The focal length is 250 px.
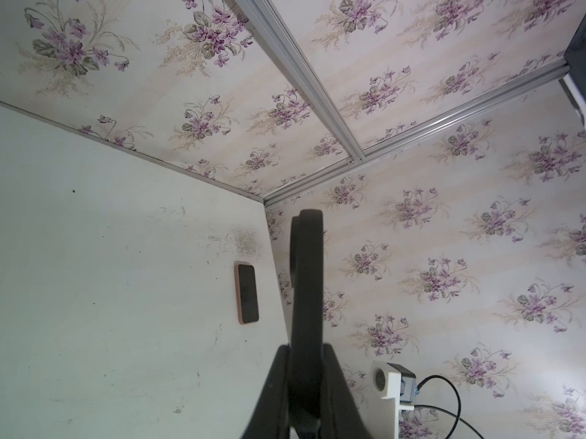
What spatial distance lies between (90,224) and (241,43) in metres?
0.386

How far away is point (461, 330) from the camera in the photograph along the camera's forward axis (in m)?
0.670

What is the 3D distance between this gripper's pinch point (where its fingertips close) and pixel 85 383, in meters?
0.432

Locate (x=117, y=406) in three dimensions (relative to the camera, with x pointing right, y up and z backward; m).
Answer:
(-0.261, -0.262, -0.386)

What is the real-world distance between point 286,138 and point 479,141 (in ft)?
1.856

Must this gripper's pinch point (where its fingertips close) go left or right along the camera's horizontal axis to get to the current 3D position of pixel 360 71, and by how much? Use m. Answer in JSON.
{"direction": "right", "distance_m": 0.146}

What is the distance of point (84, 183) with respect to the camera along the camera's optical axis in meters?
0.442

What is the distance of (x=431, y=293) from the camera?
28.19 inches

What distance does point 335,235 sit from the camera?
34.43 inches

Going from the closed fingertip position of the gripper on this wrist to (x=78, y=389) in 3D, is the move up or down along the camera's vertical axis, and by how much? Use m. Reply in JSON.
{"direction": "down", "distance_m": 0.168}

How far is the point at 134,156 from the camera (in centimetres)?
53.9

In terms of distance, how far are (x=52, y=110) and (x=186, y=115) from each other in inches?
8.19

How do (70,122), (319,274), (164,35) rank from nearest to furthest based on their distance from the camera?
(319,274) < (164,35) < (70,122)

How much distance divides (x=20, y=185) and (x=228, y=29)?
1.237 feet

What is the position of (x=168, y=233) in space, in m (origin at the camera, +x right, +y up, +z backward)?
(-0.268, -0.029, -0.552)

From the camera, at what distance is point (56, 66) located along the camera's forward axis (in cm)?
38.6

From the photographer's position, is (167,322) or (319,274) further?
(167,322)

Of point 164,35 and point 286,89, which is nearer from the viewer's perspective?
point 164,35

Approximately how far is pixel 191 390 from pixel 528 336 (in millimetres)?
804

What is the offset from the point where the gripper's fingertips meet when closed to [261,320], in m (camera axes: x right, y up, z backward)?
(-0.093, -0.224, -0.630)

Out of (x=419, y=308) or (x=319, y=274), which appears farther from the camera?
(x=419, y=308)

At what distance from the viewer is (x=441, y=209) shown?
0.725m

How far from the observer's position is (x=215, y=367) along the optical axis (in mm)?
549

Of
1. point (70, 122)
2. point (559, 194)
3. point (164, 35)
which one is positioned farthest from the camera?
point (559, 194)

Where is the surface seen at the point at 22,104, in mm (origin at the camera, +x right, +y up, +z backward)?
(-425, 171, -410)

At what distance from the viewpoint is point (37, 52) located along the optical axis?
0.364 metres
